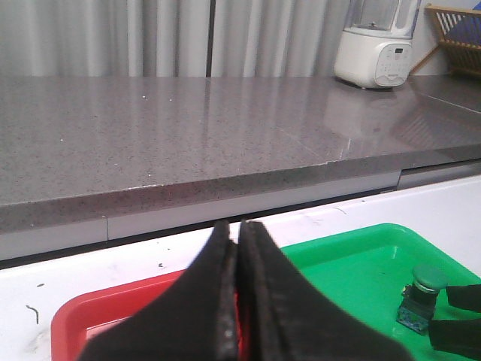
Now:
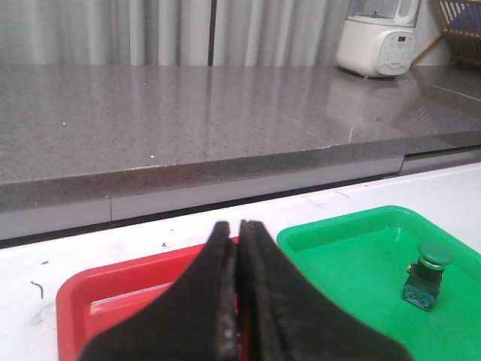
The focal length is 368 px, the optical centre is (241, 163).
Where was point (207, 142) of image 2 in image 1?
[205, 159]
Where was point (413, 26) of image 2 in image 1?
[410, 38]
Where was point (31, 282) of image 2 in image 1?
[27, 306]
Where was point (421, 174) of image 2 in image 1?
[418, 189]
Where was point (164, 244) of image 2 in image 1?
[160, 265]
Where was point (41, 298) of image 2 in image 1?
[37, 323]
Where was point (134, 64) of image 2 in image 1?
[132, 75]
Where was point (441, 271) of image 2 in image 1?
[435, 295]
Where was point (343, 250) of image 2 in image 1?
[340, 269]
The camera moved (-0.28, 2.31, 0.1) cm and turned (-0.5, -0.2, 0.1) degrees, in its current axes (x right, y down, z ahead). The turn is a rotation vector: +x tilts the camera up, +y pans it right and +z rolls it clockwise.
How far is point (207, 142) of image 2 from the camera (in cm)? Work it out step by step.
In image 1: (205, 159)
Lens distortion: small
Without the rotation = (205, 159) rotated by (0.5, 0.2, -0.1) degrees = (206, 156)
Shift in y = 156 - 142 = 14 px
Pixels from centre = 156 - 163 = -7 px
Depth = (focal length * move down - pixels from centre * move ahead) / shift = (368 * 2.31 - (-7) * 0.1) / 14 = (850.08 - (-0.7)) / 14 = 850.78 / 14 = 60.8 cm
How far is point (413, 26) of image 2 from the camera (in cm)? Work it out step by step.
In image 1: (410, 38)
Lens distortion: small
Without the rotation = (410, 38) rotated by (0.5, 0.2, -0.1) degrees = (412, 34)
Shift in y = 34 - 26 = 8 px, too small to triangulate
Estimated depth: about 118.1 cm
